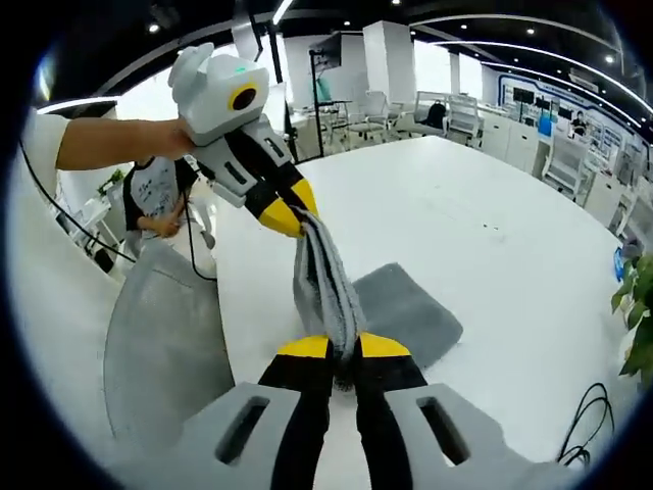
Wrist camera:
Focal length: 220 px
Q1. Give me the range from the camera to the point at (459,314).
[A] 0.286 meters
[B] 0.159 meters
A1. A

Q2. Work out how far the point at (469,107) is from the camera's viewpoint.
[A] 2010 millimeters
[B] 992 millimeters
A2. A

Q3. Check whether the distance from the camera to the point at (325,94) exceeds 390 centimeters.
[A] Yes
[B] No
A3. B

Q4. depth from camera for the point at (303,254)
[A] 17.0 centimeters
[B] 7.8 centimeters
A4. A

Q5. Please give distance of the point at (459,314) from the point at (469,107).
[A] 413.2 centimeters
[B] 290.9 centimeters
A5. B

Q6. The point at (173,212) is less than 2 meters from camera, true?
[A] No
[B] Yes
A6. B

